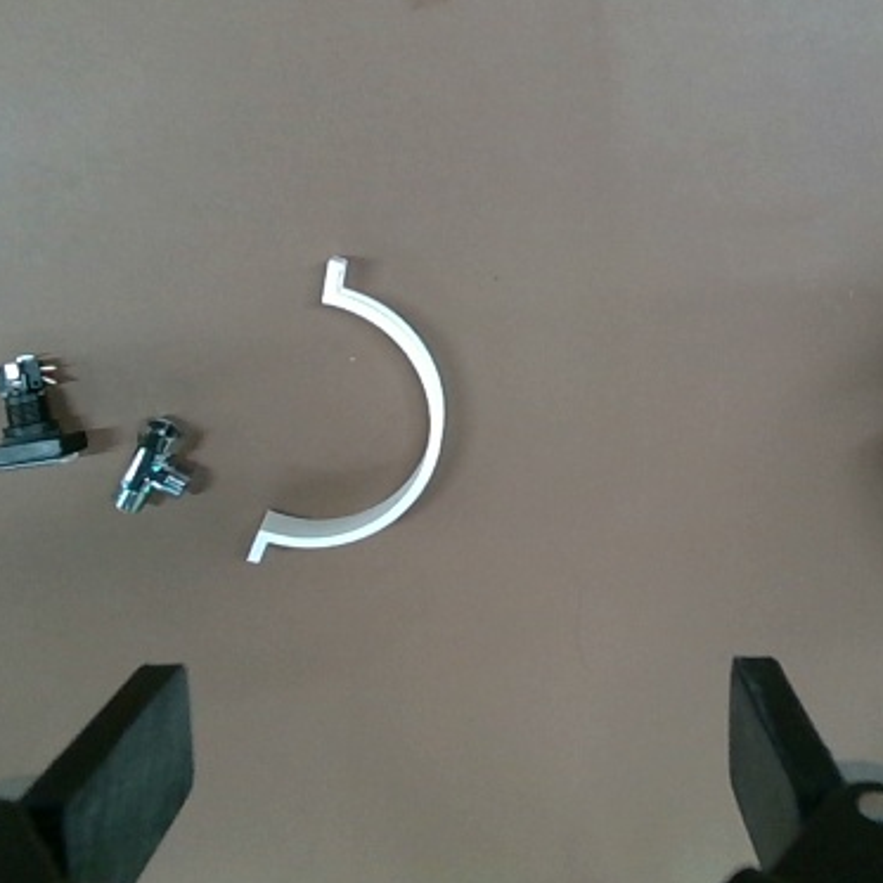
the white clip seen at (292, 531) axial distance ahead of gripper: 399 mm
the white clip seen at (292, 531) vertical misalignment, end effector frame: 96 mm down
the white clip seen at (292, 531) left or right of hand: left
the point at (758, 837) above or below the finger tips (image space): below
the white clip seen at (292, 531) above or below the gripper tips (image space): above
